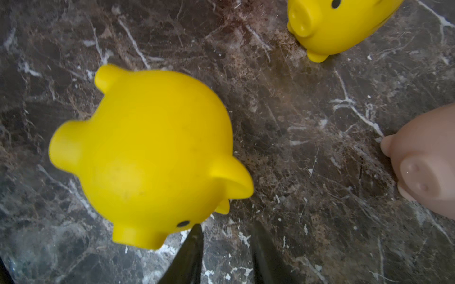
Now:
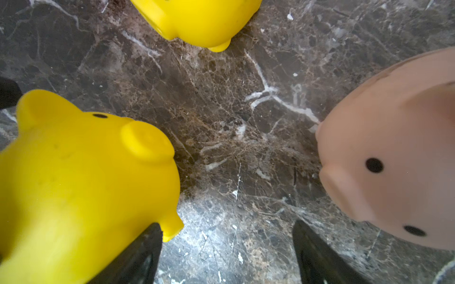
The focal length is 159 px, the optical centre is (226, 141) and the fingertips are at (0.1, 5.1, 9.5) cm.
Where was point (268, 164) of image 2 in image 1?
[340, 155]
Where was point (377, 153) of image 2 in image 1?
out of view
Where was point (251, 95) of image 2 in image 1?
[334, 100]
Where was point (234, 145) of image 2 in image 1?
[316, 132]
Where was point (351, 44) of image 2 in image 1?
[411, 90]
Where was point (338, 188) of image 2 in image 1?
[428, 167]
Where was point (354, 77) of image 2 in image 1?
[411, 112]
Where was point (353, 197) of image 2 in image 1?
[442, 175]
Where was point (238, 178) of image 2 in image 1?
[315, 159]
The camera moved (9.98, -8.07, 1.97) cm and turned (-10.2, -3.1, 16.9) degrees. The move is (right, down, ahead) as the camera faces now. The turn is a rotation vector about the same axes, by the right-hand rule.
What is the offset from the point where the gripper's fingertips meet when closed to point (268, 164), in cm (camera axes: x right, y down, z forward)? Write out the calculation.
Match in image 1: (340, 155)
Lens distortion: small
Corrected for the turn = (340, 155) rotated by (10.2, 3.1, -16.9) degrees = (351, 90)
Shift in x = 351 - 268 = 83 px
Pixels from centre = 351 - 226 = 125 px
Depth = (focal length * move right - pixels from centre * move ahead) / shift = (159 * 9.98 - 125 * 1.97) / 83 = (1586.82 - 246.25) / 83 = 1340.57 / 83 = 16.2 cm
Right of the camera = (x - centre x) * depth / focal length = (268 - 226) * 16.2 / 159 = 4.3 cm
Down from the camera = (y - centre y) * depth / focal length = (164 - 141) * 16.2 / 159 = 2.3 cm
From the fingertips = (right, down, depth) - fingertips = (4.3, 2.3, 16.2) - (0.1, 5.1, 9.5) = (4.2, -2.8, 6.7) cm
Between the fingers? no
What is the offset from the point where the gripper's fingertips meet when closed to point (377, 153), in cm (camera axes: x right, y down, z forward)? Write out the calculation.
Match in image 1: out of view, so can't triangulate
Estimated depth ≈ 8.2 cm
Right of the camera = (x - centre x) * depth / focal length = (377 - 226) * 8.2 / 159 = 7.8 cm
Down from the camera = (y - centre y) * depth / focal length = (153 - 141) * 8.2 / 159 = 0.6 cm
From the fingertips = (right, down, depth) - fingertips = (7.8, 0.6, 8.2) - (0.1, 5.1, 9.5) = (7.7, -4.5, -1.3) cm
Between the fingers? no
